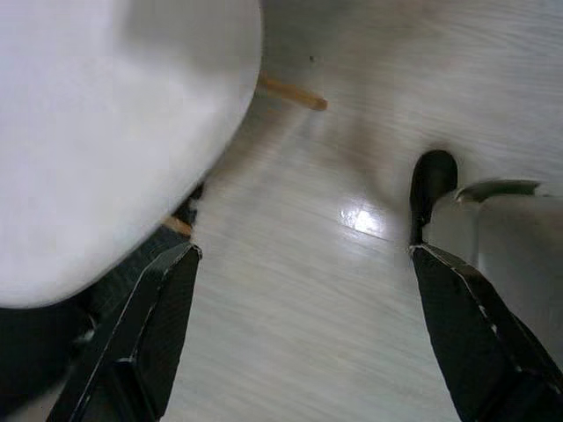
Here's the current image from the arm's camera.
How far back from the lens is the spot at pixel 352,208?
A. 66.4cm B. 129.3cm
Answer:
A
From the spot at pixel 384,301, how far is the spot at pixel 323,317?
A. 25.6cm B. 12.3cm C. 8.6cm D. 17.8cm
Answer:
B
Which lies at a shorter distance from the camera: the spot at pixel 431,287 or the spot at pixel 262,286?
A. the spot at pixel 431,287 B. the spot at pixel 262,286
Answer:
A
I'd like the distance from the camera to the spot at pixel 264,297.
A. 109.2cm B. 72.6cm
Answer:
B
